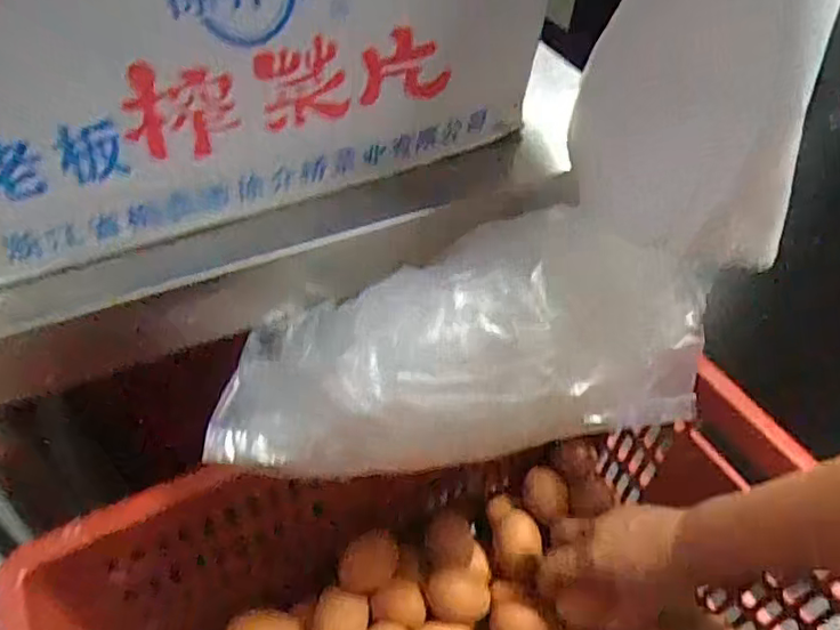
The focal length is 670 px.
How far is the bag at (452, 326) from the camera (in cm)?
38.2
